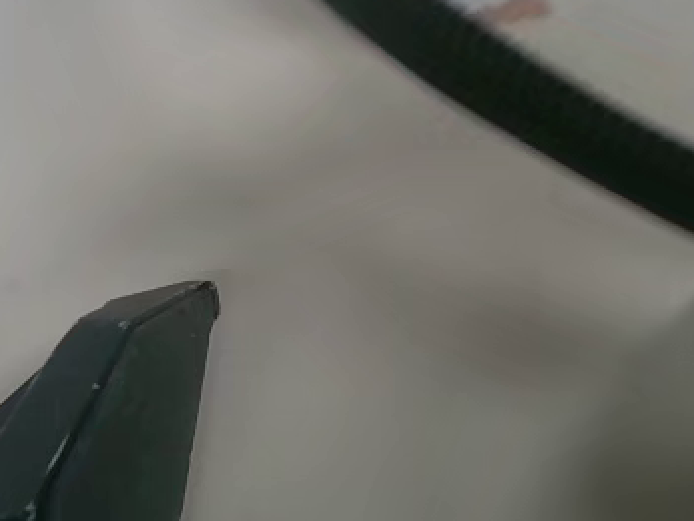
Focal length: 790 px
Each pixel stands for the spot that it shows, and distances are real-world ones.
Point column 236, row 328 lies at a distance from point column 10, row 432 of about 4.0 centimetres.
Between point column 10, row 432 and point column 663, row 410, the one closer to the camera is point column 10, row 432.
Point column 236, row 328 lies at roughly 10.4 centimetres from the camera.
